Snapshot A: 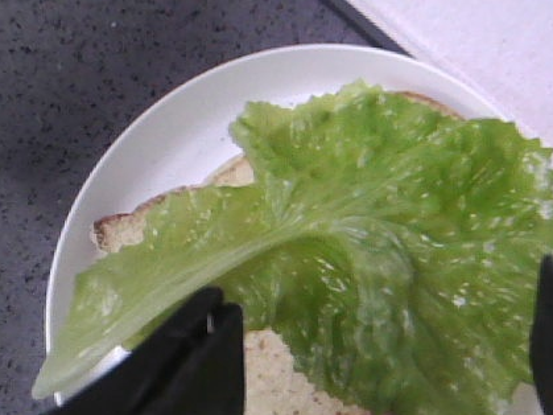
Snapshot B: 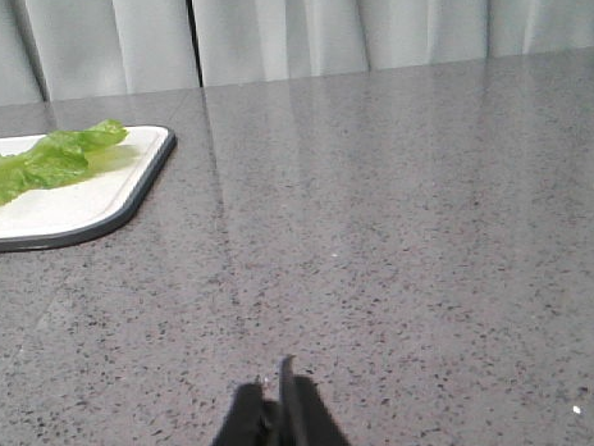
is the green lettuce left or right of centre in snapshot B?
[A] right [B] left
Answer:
B
